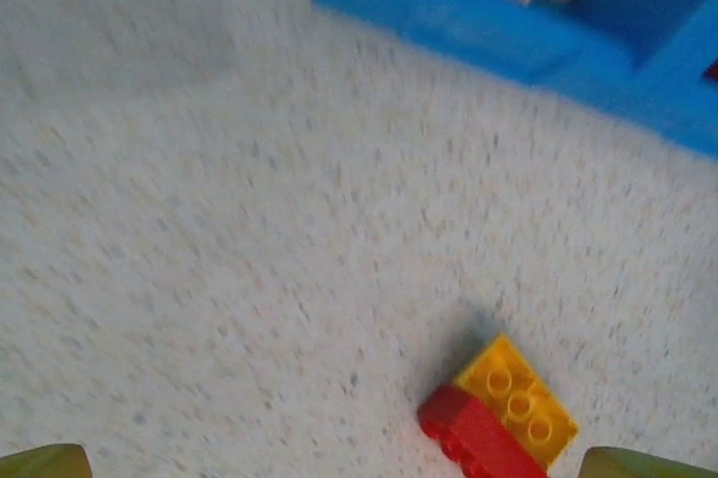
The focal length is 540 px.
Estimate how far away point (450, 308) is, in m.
0.265
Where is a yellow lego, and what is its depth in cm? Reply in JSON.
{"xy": [500, 376], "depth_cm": 24.9}
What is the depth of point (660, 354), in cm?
30.0
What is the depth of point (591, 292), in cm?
28.9
